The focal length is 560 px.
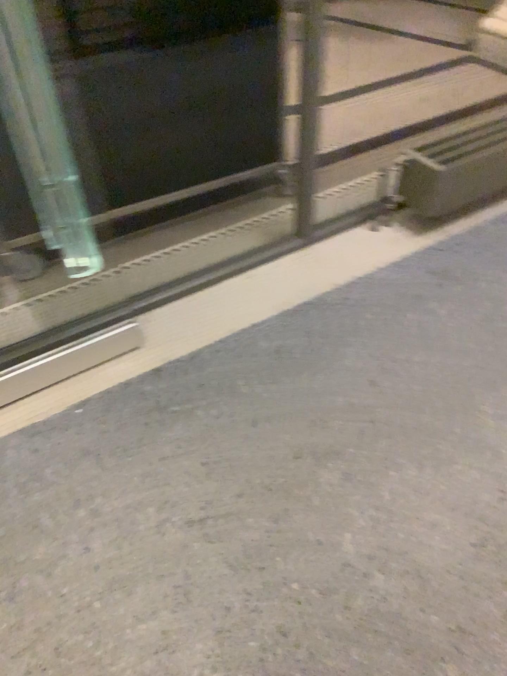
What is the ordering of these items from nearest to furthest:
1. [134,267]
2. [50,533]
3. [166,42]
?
[50,533] < [166,42] < [134,267]

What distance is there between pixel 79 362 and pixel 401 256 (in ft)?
4.15

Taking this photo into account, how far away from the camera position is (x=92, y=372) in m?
1.78

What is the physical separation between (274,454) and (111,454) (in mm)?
458

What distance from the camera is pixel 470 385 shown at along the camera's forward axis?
1.70 meters

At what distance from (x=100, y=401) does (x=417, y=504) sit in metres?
0.95

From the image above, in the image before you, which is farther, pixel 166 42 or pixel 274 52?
pixel 274 52

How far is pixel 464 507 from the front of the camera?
1.42m

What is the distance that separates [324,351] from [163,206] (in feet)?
3.56

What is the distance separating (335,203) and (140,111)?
940mm

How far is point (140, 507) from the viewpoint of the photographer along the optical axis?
145 centimetres

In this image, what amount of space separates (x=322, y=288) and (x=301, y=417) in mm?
597

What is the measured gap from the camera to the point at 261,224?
2.40m

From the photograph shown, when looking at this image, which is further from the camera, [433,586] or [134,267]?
[134,267]

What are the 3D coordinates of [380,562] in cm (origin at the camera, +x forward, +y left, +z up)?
(133, -30, -55)

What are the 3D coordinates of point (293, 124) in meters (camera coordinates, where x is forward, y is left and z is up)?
(2.27, -0.17, 0.84)

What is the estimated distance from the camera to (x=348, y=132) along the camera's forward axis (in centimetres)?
299

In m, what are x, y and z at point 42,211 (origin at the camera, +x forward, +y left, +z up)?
(2.07, 0.78, 0.44)

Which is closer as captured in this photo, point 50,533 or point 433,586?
point 433,586

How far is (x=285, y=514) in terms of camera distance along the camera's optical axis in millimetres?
1426

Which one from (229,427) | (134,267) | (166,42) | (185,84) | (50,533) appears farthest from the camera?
(134,267)

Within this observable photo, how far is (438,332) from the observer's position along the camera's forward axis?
187cm

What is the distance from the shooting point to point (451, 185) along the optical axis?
2.13 m
